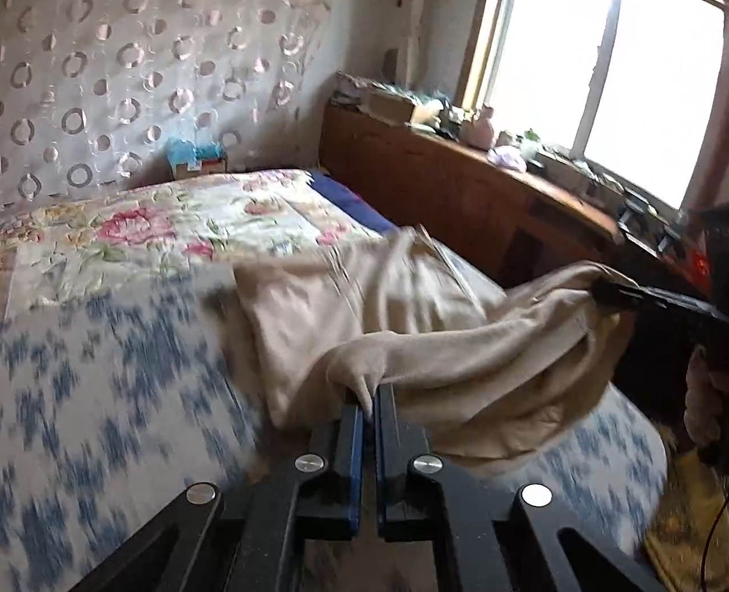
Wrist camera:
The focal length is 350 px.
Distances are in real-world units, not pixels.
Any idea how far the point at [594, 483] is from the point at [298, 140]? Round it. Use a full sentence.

The estimated distance from the point at [298, 140] to the point at [594, 483] is 2.2 meters.

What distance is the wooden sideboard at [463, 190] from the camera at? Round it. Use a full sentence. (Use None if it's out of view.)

The z-distance from the camera to the wooden sideboard at [463, 190] is 1.5 meters.

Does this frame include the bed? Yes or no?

yes

